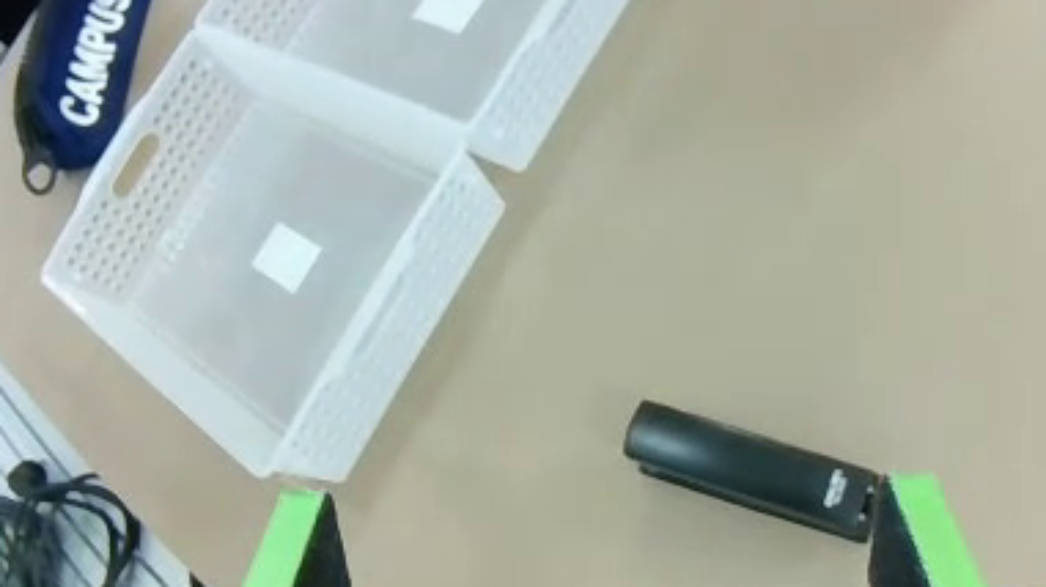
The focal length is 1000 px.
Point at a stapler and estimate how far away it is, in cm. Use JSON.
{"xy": [756, 475], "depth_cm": 42.5}
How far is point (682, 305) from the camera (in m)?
0.52
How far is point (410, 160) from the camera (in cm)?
62.4
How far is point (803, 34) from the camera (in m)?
0.56
